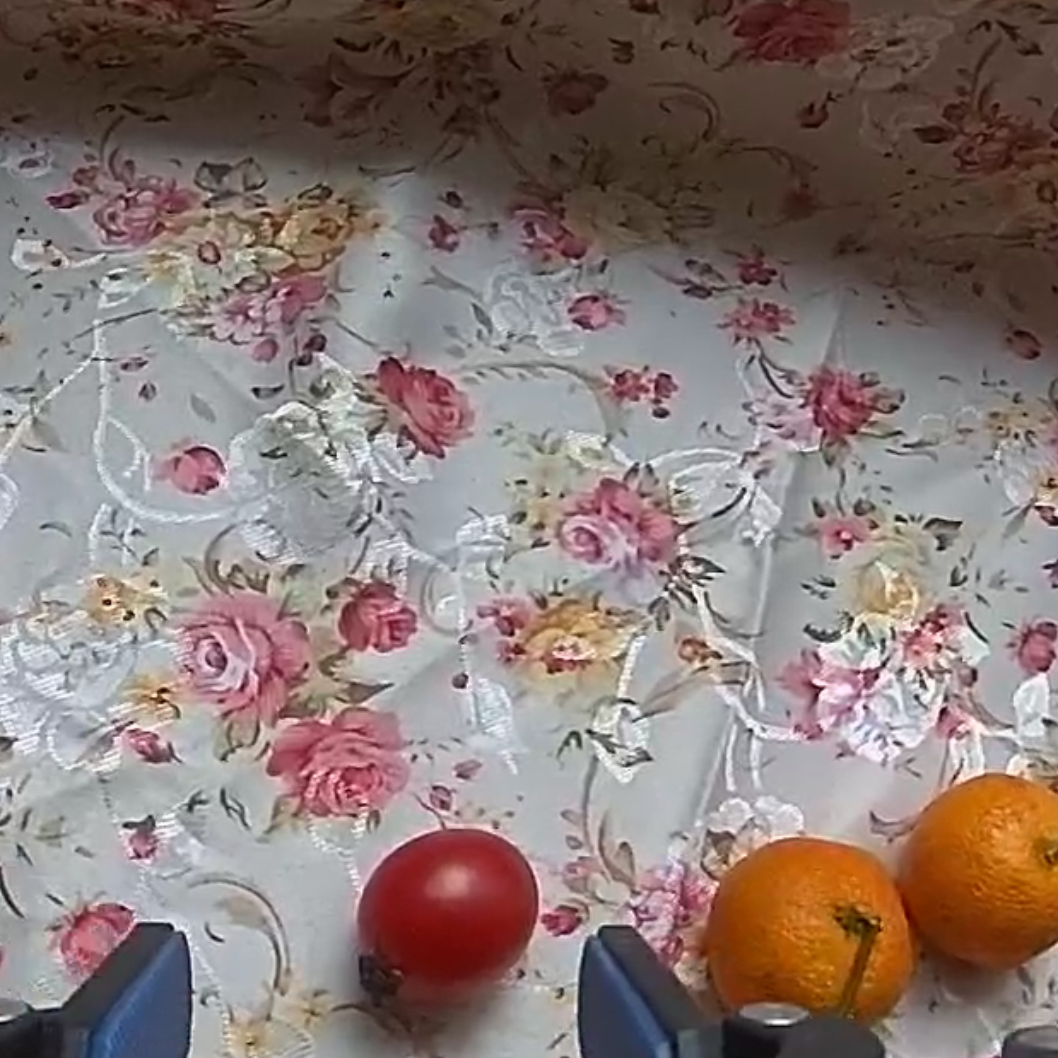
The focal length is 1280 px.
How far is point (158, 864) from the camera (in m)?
0.25
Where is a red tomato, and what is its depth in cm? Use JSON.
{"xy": [448, 918], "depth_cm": 22.9}
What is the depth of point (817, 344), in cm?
32.3
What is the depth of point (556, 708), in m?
0.28
